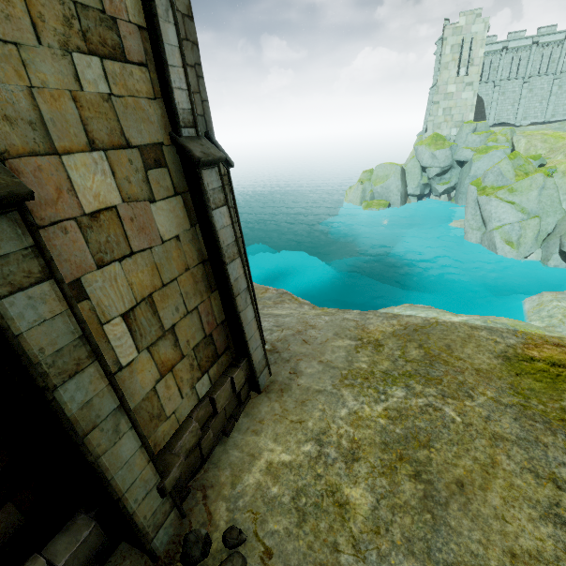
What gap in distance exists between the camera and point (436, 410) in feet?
23.0

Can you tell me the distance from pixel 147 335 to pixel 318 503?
173 inches

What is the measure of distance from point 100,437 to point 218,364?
10.0 feet

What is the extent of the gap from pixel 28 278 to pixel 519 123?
64.0 m

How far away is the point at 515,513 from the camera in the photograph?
513cm

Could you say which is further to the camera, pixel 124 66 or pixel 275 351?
pixel 275 351

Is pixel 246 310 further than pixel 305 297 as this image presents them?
No

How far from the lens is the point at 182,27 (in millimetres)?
5443

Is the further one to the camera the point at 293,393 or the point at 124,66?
the point at 293,393

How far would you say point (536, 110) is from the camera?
149ft

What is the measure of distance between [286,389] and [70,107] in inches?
280

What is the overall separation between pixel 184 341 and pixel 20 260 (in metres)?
3.16

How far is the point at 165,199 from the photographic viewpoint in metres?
5.41

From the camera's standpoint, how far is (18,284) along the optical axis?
126 inches

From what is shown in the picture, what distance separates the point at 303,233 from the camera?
65681 millimetres

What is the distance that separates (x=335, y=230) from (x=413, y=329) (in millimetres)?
35734

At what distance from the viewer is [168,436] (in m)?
5.63

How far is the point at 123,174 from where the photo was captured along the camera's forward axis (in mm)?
4656

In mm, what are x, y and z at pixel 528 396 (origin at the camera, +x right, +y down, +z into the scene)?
(5914, 2735, 7124)

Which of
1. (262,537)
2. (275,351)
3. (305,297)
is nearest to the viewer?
(262,537)

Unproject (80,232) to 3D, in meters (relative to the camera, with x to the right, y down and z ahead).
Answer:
(-2.74, -0.68, 4.10)

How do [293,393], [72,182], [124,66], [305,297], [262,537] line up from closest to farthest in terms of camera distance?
[72,182]
[124,66]
[262,537]
[293,393]
[305,297]

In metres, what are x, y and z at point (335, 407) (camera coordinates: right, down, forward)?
(1.28, 3.05, 7.37)
